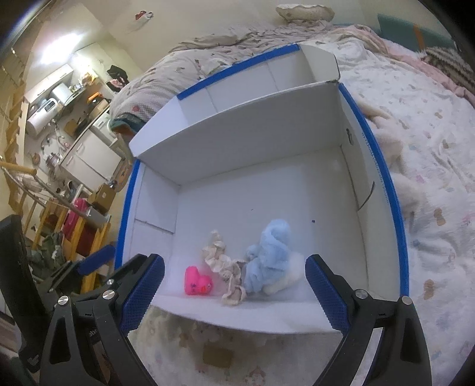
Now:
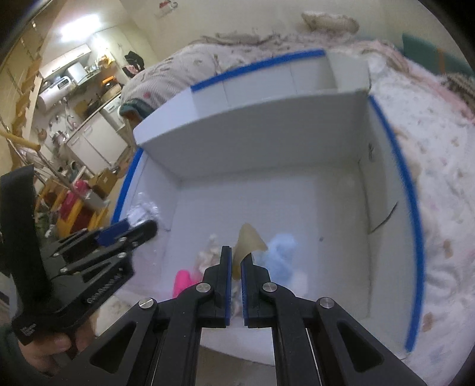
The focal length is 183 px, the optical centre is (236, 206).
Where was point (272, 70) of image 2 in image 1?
[252, 70]
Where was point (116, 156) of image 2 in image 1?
[111, 170]
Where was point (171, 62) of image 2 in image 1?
[154, 73]
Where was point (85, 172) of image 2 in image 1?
[82, 190]
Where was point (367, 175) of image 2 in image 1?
[349, 157]
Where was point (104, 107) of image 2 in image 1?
[93, 124]
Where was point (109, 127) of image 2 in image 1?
[101, 143]
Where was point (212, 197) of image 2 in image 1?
[210, 196]
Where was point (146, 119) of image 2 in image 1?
[139, 132]
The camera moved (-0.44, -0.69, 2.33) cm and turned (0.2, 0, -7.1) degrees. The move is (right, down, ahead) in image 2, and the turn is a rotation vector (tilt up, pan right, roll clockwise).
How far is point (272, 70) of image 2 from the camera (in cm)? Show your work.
In image 1: (252, 70)
Lens distortion: too large to triangulate
Depth ≈ 31.5 cm
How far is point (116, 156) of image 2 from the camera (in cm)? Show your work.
In image 1: (111, 170)
Lens distortion: too large to triangulate
Depth ≈ 221.3 cm
